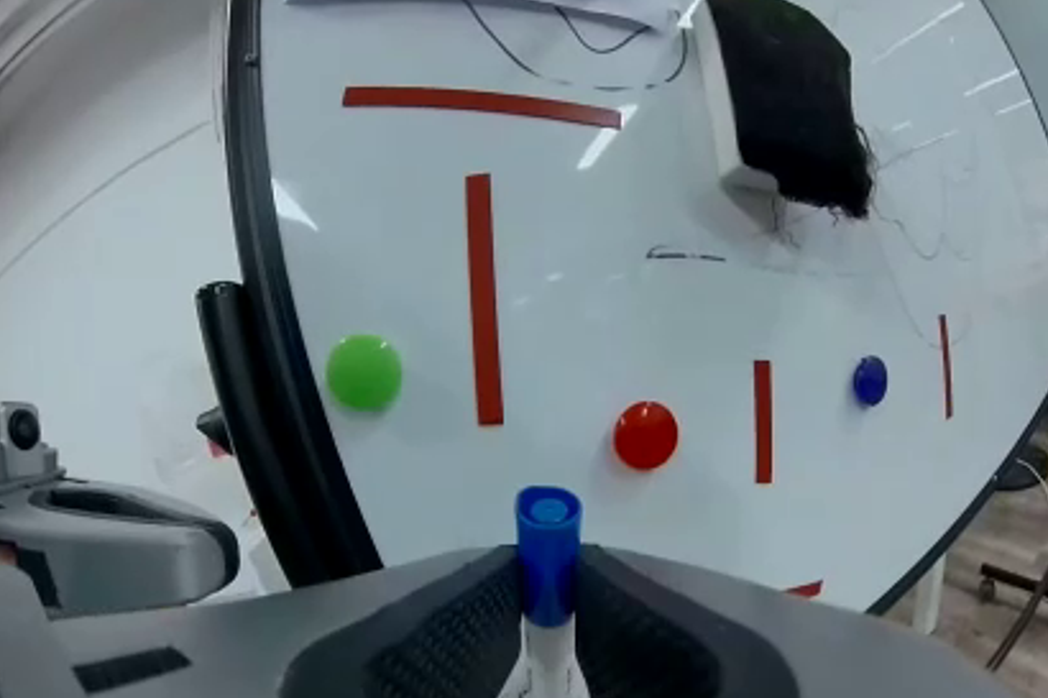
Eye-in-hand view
### How wide must the gripper open to fit around the red magnet at column 642, row 435 (cm)? Roughly is fine.
Around 3 cm, I'd say.

### Work out how far the round green magnet at column 366, row 366 is from the red magnet at column 642, row 435. I need it in cm. Roughly is fine.
~12 cm

### Could you check which is nearer to the camera, the blue-capped marker at column 548, row 512 or the round green magnet at column 366, row 366?
The blue-capped marker is closer to the camera.

### Checking: how far is the red magnet at column 642, row 435 from my camera right now (cm)? Roughly is fine.
Approximately 16 cm.

